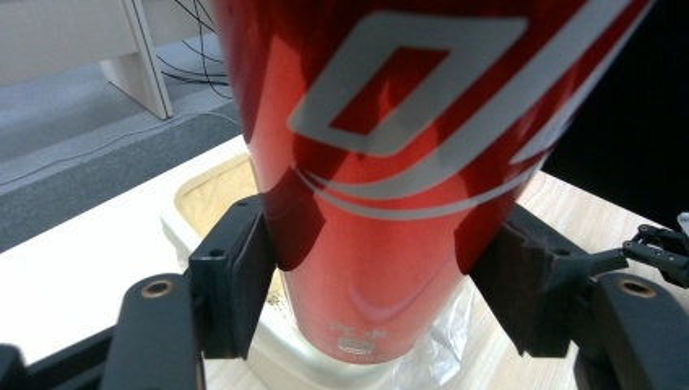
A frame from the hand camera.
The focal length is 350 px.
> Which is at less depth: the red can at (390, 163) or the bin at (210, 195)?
the red can
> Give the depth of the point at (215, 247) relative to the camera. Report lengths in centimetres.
approximately 7.3 cm
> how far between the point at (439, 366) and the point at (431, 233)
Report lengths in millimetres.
approximately 177 mm
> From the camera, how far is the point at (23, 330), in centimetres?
approximately 28.3 cm
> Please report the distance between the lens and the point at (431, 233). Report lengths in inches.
approximately 2.4 in
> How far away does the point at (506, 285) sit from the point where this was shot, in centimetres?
approximately 8.1 cm
